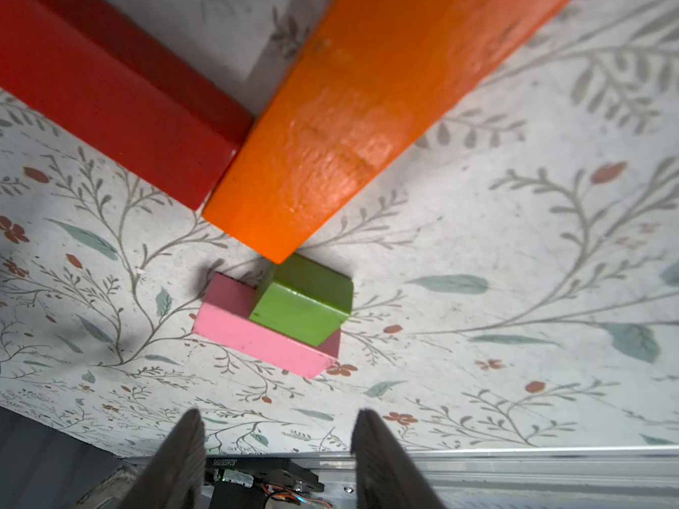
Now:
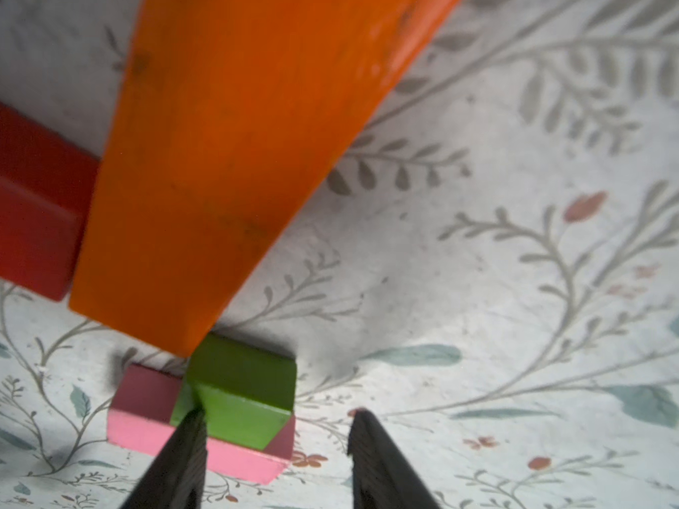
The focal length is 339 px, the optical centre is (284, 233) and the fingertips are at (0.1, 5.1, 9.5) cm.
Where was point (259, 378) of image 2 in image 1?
[326, 289]
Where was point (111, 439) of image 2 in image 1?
[195, 329]
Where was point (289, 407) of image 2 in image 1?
[348, 312]
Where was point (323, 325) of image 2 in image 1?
[381, 252]
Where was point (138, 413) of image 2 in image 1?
[225, 308]
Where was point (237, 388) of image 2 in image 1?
[311, 292]
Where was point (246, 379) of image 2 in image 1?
[317, 288]
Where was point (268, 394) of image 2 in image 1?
[334, 300]
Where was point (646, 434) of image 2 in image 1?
[628, 368]
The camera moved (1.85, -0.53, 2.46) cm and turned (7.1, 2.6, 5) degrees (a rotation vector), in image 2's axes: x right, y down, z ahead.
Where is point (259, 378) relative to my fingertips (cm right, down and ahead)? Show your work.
Same point in image 1: (326, 289)
Lens distortion: small
Corrected for the turn = (326, 289) rotated by (-7.1, -2.6, -5) degrees = (318, 329)
Disparity in x = 318 - 259 = 59 px
Pixels from centre = 318 - 284 = 34 px
Depth = (focal length * move right - pixels from centre * move ahead) / disparity = (339 * 1.85 - 34 * 2.46) / 59 = (627.15 - 83.64) / 59 = 543.51 / 59 = 9.2 cm
Right of the camera: about -0.7 cm
Down from the camera: about 3.7 cm
Offset = (right, down, depth) - fingertips = (-0.7, 3.7, 9.2) - (0.1, 5.1, 9.5) = (-0.8, -1.4, -0.3) cm
Between the fingers? maybe
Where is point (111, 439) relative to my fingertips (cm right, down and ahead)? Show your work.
Same point in image 1: (195, 329)
Lens distortion: small
Corrected for the turn = (195, 329) rotated by (-7.1, -2.6, -5) degrees = (185, 387)
Disparity in x = 185 - 111 = 74 px
Pixels from centre = 185 - 284 = -99 px
Depth = (focal length * move right - pixels from centre * move ahead) / disparity = (339 * 1.85 - (-99) * 2.46) / 74 = (627.15 - (-243.54)) / 74 = 870.69 / 74 = 11.8 cm
Right of the camera: about -6.0 cm
Down from the camera: about 6.7 cm
Offset = (right, down, depth) - fingertips = (-6.0, 6.7, 11.8) - (0.1, 5.1, 9.5) = (-6.1, 1.6, 2.3) cm
Between the fingers? no
